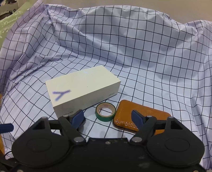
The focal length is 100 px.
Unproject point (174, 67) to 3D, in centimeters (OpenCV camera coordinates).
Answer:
(25.7, -8.2, 32.0)

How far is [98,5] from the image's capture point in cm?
31.4

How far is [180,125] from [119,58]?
357 mm

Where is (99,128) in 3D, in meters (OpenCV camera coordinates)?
(-0.019, 0.088, 0.206)

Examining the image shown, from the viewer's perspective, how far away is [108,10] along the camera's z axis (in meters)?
0.300

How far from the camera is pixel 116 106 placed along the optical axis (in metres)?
0.254

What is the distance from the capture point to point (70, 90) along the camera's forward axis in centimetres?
20.6

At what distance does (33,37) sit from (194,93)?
26.86 inches

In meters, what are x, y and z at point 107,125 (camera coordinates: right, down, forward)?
(-0.002, 0.083, 0.213)

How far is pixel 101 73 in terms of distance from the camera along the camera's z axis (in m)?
0.271

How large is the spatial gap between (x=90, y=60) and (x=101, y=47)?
81 mm

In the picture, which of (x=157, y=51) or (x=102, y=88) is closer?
(x=102, y=88)

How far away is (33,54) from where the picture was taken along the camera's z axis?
0.320m

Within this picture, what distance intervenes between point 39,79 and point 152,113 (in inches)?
14.26

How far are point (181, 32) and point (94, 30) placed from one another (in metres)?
0.346

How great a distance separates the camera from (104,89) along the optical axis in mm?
237

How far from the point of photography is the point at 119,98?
0.280 metres

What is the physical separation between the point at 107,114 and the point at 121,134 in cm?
6.2

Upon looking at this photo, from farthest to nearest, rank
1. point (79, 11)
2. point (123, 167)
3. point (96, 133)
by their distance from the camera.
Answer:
point (79, 11) > point (96, 133) > point (123, 167)

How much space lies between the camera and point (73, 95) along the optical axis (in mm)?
197

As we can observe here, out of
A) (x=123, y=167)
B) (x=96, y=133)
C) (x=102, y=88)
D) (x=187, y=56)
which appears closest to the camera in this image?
(x=123, y=167)

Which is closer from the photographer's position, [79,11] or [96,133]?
[96,133]

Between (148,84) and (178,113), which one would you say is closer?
(178,113)
